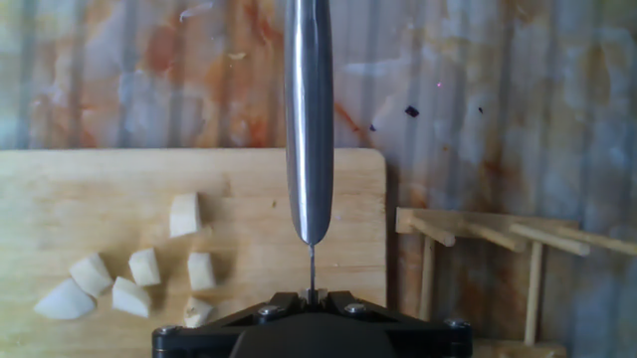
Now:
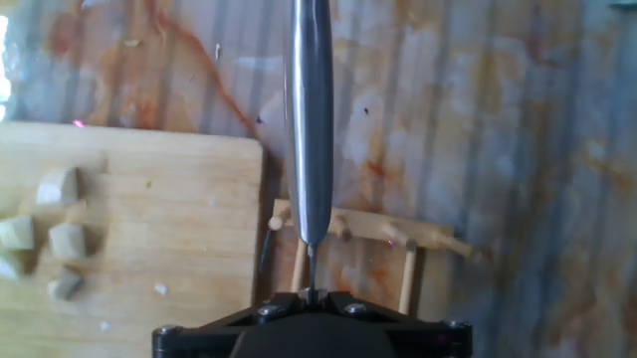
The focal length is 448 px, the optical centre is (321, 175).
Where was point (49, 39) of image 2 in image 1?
[146, 56]
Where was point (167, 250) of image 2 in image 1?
[298, 269]
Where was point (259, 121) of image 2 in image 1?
[372, 129]
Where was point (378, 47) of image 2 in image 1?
[489, 43]
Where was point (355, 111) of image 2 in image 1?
[470, 111]
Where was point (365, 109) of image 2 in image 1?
[480, 108]
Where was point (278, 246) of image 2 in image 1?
[401, 255]
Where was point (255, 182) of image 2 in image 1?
[379, 193]
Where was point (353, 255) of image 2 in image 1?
[477, 257]
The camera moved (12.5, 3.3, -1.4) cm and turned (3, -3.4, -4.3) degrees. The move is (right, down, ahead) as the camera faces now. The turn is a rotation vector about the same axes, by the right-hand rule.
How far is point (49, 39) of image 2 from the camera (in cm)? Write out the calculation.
Same point in image 1: (146, 56)
Lens distortion: small
With the camera's turn undone = (146, 56) rotated by (-3, 3.4, 4.3) degrees = (186, 72)
Parallax in x = 186 - 49 = 137 px
Pixels from centre = 186 - 321 = -135 px
Depth = (focal length * move right - pixels from centre * move ahead) / parallax = (448 * 12.5 - (-135) * (-1.4)) / 137 = (5600 - 189) / 137 = 5411 / 137 = 39.5 cm
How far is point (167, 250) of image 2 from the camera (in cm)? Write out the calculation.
Same point in image 1: (298, 269)
Lens distortion: small
With the camera's turn undone = (298, 269) rotated by (-3, 3.4, 4.3) degrees = (317, 293)
Parallax in x = 317 - 167 = 150 px
Pixels from centre = 317 - 321 = -4 px
Depth = (focal length * move right - pixels from centre * move ahead) / parallax = (448 * 12.5 - (-4) * (-1.4)) / 150 = (5600 - 5.6) / 150 = 5594.4 / 150 = 37.3 cm
